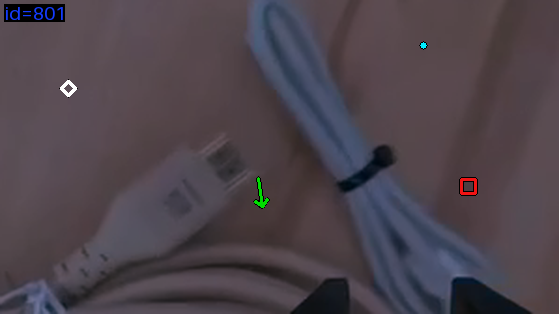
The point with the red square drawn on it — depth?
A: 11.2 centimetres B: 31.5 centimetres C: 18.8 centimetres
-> C
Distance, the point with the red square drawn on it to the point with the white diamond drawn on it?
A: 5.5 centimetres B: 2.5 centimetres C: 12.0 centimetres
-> C
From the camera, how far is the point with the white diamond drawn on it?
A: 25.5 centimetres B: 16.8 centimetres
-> B
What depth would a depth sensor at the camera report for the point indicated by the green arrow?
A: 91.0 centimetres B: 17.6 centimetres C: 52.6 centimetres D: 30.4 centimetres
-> B
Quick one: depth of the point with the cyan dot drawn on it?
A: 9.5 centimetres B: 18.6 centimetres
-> B
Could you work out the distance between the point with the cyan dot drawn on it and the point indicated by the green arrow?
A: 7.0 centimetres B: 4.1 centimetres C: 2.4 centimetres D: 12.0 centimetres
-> A
